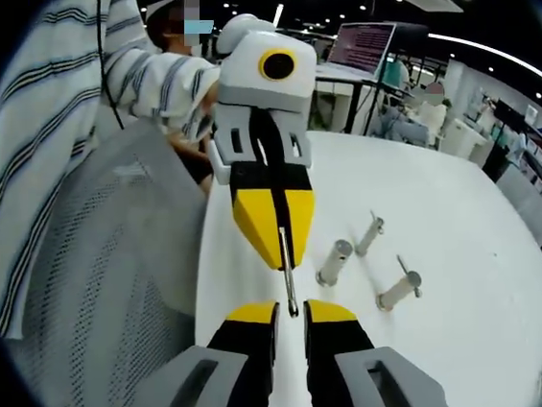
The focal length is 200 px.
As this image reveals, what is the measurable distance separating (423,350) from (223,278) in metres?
0.260

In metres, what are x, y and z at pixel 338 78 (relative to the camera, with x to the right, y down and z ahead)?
(0.191, -0.375, 0.498)

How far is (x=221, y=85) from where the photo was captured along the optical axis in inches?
5.32

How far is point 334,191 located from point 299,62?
257mm

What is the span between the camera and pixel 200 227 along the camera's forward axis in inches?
11.22

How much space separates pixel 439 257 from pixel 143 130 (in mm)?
477

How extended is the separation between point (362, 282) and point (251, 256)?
14.0cm

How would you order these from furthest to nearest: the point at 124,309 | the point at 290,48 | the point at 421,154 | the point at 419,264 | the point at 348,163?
1. the point at 421,154
2. the point at 348,163
3. the point at 419,264
4. the point at 124,309
5. the point at 290,48

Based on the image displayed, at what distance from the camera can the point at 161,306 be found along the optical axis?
17.5 centimetres

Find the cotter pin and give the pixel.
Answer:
[289,279]

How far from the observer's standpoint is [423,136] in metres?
1.571

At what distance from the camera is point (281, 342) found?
0.167 metres

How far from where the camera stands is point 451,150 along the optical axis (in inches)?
84.07

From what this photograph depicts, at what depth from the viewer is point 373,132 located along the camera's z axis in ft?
6.301

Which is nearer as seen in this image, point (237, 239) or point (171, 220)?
point (171, 220)

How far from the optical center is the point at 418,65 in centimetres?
327.1

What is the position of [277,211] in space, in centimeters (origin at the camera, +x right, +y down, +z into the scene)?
(0.4, 0.5, 12.8)

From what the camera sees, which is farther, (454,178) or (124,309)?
(454,178)
